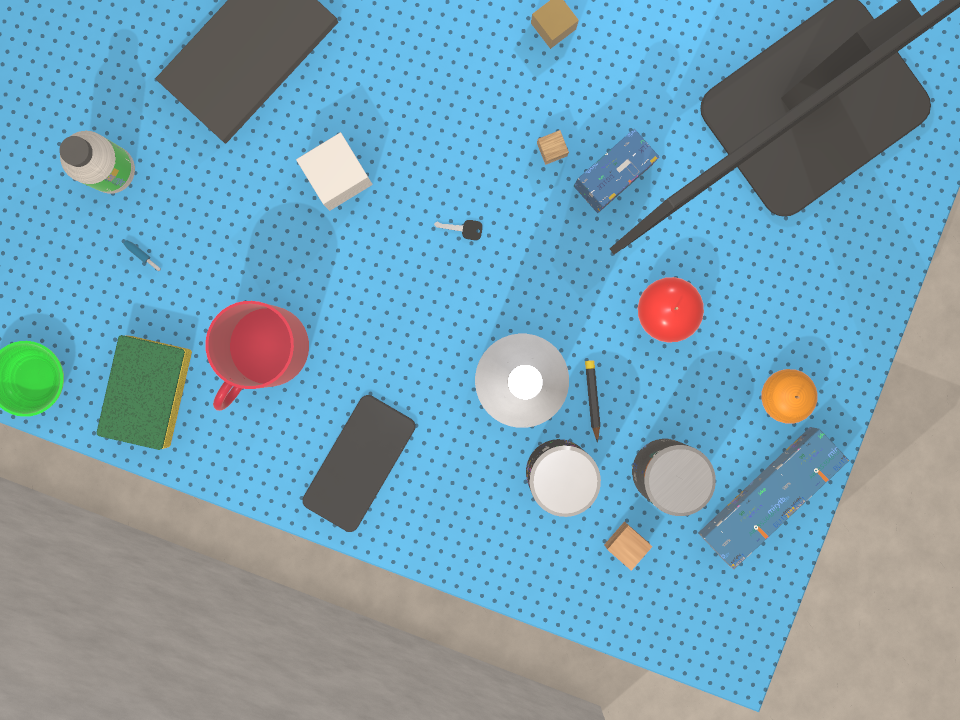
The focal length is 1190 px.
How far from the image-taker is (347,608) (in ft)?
7.408

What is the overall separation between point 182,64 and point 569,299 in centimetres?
50.4

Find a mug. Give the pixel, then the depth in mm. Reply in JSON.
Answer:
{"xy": [254, 348], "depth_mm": 1342}

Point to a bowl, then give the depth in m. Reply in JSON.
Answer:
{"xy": [29, 378], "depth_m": 1.342}

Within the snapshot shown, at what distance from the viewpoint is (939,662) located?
2.258 metres

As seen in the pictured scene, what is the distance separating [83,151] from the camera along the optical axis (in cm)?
122.4

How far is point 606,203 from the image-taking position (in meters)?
1.287

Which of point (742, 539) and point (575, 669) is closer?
point (742, 539)

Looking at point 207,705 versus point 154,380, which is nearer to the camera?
point 154,380

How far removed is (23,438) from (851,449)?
1.575 metres

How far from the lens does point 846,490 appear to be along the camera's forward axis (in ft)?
7.409

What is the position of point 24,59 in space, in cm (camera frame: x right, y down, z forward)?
(-51.4, -33.9, 134.6)

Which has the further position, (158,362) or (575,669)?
(575,669)

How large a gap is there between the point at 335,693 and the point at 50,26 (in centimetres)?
98.9

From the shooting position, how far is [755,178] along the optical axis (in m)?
1.336

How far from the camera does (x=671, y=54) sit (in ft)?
4.415

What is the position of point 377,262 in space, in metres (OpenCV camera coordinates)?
(-0.116, -0.110, 1.346)

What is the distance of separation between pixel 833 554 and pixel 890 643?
200 mm

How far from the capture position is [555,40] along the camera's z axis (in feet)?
4.336
